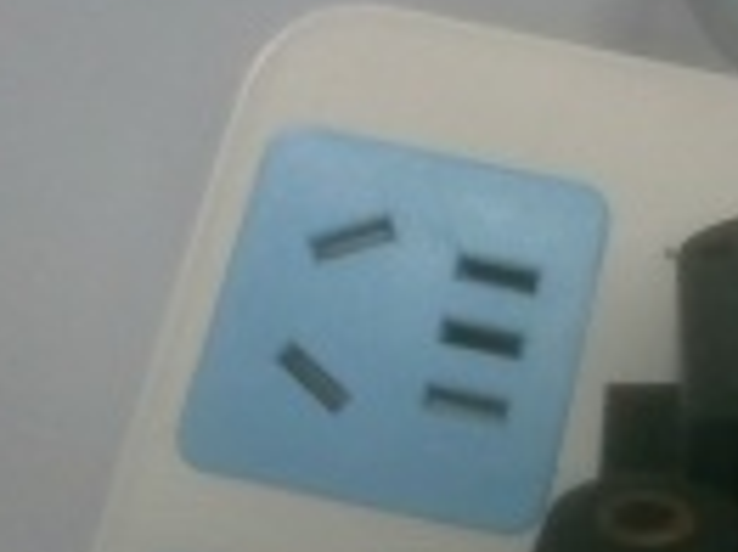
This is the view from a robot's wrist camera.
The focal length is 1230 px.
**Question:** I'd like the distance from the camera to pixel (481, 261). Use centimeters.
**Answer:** 12.2 cm

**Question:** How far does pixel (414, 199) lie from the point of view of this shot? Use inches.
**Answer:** 4.9 in

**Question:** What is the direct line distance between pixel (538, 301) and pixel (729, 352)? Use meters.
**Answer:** 0.039 m

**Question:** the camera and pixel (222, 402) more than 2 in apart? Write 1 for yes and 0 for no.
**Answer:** 1

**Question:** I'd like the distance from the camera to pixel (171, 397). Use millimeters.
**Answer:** 123 mm

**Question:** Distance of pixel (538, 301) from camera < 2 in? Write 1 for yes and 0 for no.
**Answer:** 0

